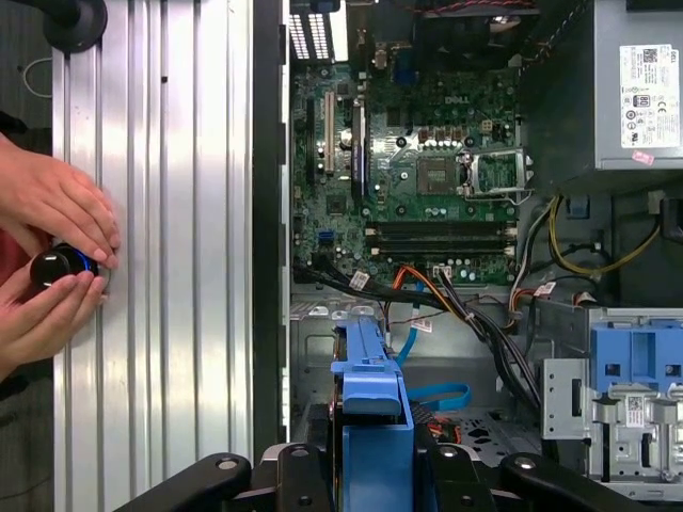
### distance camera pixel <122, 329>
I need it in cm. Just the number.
50.0

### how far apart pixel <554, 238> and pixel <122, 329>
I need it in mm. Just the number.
496

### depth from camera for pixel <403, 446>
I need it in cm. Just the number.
12.5

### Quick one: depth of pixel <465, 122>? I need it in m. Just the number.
0.463

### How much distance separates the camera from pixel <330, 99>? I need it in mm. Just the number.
458

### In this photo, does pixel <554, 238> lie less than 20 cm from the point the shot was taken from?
No

